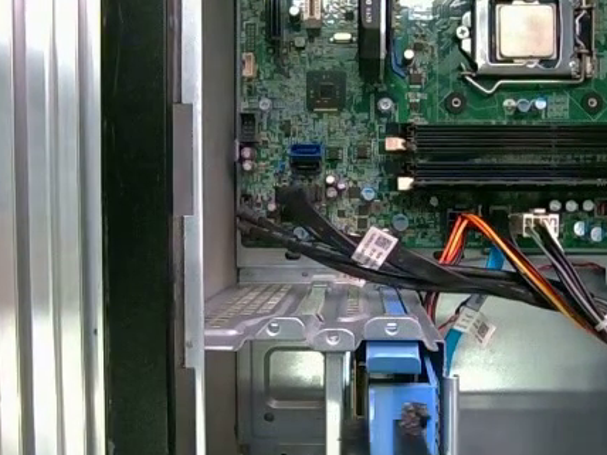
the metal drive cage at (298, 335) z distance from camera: 17.1cm.
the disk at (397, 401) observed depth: 17.0cm.
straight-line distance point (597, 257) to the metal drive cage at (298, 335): 21.4cm.
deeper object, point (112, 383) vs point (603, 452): Point (603, 452).
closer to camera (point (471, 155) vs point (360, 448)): Point (360, 448).
